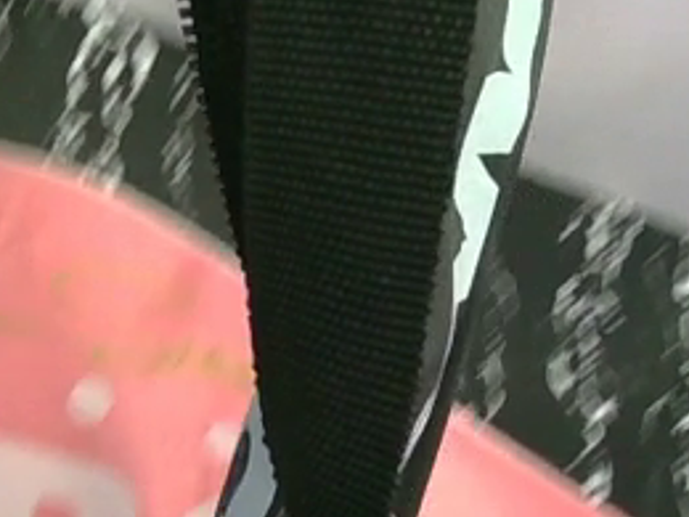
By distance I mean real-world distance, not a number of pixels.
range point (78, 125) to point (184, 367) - 14.2 cm
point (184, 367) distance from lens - 49.8 cm
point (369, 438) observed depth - 9.0 cm
